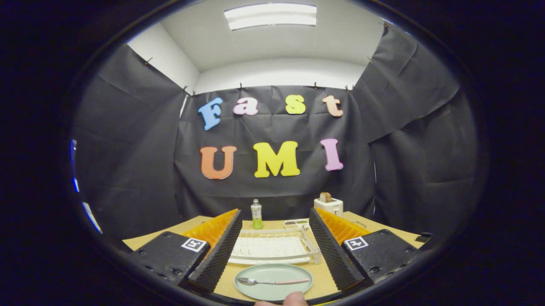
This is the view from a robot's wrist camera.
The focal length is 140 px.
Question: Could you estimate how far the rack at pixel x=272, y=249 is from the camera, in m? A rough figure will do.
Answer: Approximately 0.41 m.

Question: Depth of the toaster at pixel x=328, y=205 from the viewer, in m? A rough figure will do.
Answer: 0.65 m.

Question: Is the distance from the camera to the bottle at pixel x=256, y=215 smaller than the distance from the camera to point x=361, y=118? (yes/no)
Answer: Yes

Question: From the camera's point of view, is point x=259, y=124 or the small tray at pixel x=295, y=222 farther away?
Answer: Point x=259, y=124 is deeper.

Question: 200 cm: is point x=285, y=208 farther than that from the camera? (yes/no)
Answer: No

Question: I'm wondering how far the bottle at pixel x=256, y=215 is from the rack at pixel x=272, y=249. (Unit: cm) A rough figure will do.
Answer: Estimated: 32 cm.

